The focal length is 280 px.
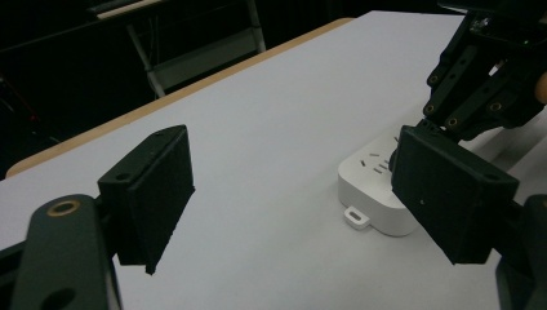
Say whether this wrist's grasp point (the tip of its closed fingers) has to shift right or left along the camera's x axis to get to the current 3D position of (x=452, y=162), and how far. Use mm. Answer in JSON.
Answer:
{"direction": "right", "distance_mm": 45}

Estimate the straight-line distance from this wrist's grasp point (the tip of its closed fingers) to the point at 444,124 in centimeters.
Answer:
12.2

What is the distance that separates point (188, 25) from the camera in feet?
4.313

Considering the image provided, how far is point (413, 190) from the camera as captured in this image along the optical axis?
0.096 metres

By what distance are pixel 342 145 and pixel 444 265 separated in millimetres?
152

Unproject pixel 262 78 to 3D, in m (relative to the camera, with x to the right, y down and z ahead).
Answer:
(-0.020, -0.138, 0.502)

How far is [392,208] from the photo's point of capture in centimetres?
19.1

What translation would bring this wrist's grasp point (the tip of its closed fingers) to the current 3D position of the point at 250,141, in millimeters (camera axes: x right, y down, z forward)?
(-33, -13, 241)

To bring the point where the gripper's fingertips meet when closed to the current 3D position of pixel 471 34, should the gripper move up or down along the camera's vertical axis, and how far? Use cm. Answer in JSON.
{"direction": "up", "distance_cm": 7.2}

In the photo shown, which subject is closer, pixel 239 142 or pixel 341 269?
pixel 341 269

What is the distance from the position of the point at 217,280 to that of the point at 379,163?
6.14 inches

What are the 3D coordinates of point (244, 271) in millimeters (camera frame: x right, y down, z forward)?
(-22, 88, 210)

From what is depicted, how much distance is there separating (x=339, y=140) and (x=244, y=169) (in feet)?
0.364

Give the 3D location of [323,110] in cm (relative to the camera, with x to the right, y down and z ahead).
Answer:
(6.5, -5.9, 37.0)

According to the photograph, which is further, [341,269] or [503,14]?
[341,269]

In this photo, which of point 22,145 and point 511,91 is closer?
point 511,91

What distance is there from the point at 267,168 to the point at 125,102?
60.01 inches

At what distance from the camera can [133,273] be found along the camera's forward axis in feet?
0.757

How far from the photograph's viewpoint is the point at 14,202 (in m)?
0.354

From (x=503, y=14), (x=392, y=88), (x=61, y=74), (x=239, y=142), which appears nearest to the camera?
(x=503, y=14)

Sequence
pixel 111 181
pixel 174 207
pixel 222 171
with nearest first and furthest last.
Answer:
pixel 111 181 < pixel 174 207 < pixel 222 171

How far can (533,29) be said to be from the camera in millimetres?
152

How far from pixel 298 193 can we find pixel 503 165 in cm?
17.7

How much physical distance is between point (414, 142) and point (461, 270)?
0.138 m

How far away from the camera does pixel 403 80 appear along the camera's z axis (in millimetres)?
390

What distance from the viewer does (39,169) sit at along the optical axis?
1.348 ft

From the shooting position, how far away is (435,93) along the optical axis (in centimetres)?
18.6
